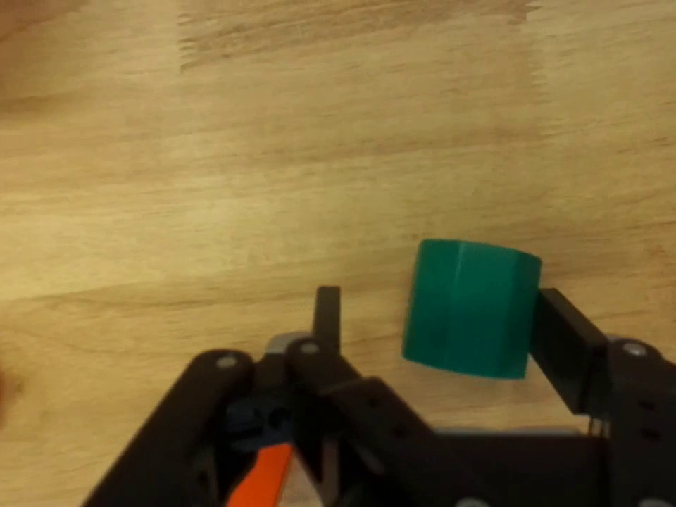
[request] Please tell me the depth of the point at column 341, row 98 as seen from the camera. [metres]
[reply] 0.193 metres
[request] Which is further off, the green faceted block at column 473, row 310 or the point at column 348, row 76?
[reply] The point at column 348, row 76
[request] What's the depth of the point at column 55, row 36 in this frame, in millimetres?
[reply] 201 millimetres
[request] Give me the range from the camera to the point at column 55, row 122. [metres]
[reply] 0.198 metres
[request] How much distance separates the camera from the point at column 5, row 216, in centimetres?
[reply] 19.7 centimetres
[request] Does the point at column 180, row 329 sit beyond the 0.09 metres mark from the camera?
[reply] Yep
